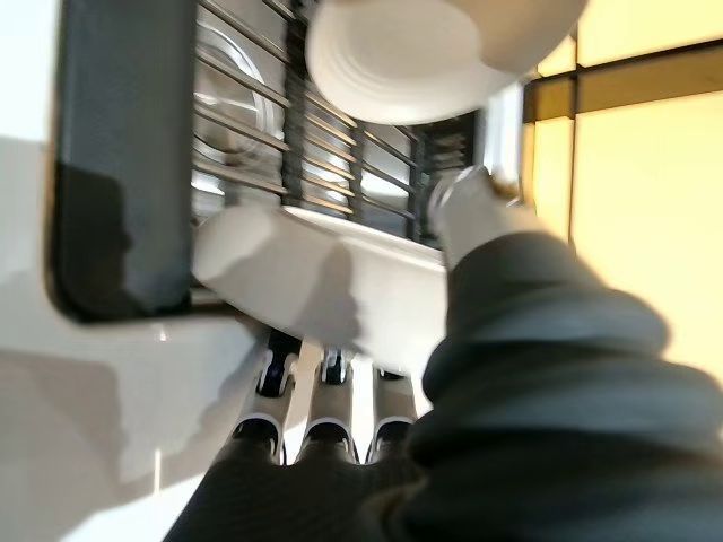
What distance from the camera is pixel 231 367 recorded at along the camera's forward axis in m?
0.133

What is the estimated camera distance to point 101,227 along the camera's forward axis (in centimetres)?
9.9

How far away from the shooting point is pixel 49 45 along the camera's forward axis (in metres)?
0.087

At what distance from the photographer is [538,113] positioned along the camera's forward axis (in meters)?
0.456

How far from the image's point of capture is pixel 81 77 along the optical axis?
9.5cm

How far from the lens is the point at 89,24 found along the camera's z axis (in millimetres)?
95

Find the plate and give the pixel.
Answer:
(318, 281)

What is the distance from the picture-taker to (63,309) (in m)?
0.092

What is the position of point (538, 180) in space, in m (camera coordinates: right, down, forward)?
(0.234, -0.128, 0.458)

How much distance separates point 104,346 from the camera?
0.328 feet
